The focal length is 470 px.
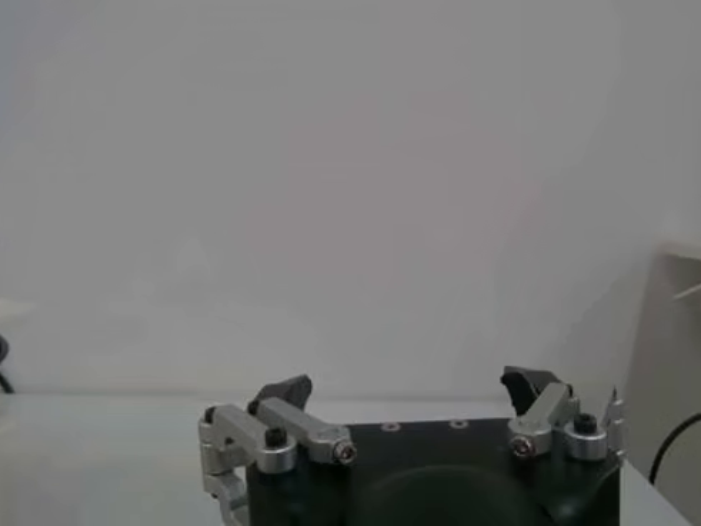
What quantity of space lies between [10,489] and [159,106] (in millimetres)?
415

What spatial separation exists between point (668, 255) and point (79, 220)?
0.73 metres

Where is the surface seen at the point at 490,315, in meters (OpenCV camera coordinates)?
(0.179, 0.066, 0.587)

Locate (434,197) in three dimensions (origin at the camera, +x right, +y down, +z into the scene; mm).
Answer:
(104, -79, 571)

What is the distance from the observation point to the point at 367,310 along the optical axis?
1.953 ft

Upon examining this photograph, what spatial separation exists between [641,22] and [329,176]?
1.349 feet

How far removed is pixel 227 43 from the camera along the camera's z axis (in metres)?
0.56

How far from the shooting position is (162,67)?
568 millimetres

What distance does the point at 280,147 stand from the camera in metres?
0.57

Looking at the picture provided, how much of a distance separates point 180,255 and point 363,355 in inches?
10.21

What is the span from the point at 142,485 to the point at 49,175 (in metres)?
0.39

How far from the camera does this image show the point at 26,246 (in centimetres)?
59.2

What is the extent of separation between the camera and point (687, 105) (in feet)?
1.77

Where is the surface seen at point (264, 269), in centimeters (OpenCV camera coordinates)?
(-10.5, 0.8, 59.4)

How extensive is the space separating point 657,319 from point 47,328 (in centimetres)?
76.8

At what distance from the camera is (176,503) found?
1.302ft

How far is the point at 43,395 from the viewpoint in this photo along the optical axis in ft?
2.06

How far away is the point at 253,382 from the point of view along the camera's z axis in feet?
2.01
